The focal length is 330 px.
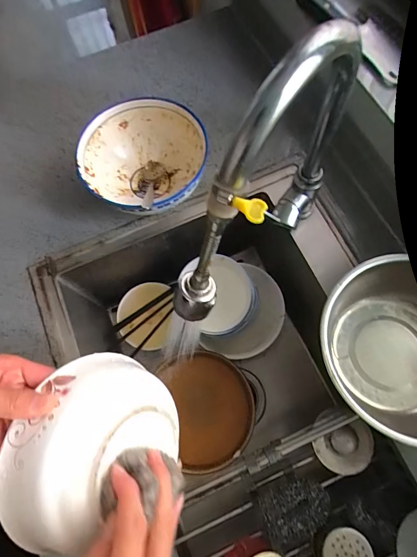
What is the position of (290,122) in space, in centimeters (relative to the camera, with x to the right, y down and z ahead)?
(12.2, -23.2, 49.5)

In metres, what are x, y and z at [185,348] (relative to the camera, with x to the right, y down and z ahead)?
(-0.038, 0.114, 0.542)

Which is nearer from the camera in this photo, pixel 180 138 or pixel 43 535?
pixel 43 535

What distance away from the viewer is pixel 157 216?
0.529 meters

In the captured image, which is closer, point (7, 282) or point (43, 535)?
point (43, 535)

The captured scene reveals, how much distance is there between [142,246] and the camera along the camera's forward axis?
0.533 m

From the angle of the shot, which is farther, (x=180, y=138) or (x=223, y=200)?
(x=180, y=138)

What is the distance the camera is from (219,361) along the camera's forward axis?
0.547 m

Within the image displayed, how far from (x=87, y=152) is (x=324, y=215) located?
0.370 metres

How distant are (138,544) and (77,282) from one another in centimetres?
41.7

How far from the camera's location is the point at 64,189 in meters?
0.569

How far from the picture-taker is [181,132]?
0.513 metres

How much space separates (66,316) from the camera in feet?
1.620

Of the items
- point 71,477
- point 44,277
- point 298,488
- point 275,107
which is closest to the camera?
point 275,107

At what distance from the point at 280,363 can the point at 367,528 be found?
314 mm

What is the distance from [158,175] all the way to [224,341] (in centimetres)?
30.4

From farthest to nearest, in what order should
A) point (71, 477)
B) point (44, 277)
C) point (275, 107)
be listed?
1. point (44, 277)
2. point (71, 477)
3. point (275, 107)

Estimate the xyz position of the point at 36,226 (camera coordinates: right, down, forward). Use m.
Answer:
(-0.280, -0.084, 0.542)

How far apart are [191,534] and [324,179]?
1.748ft

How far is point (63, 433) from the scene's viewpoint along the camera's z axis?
251mm

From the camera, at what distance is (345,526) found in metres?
0.421

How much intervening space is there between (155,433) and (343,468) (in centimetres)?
31.3

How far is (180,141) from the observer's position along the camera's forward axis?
52.7 cm
